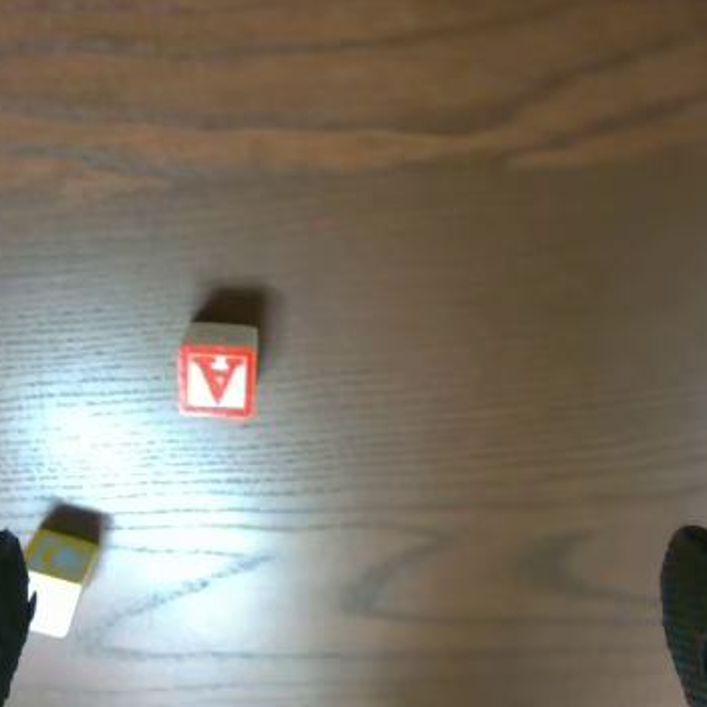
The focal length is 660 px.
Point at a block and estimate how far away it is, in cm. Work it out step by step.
Pixel: (222, 345)
Endpoints: (178, 370), (256, 370)
Apparent size = 256 − 178 = 78 px
Actual size ≈ 3.1 cm
Depth = focal length × actual size ÷ apparent size = 660 × 3.1 ÷ 78 = 26.2 cm
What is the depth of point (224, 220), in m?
0.269
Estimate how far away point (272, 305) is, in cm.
28.2
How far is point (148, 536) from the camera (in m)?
0.314
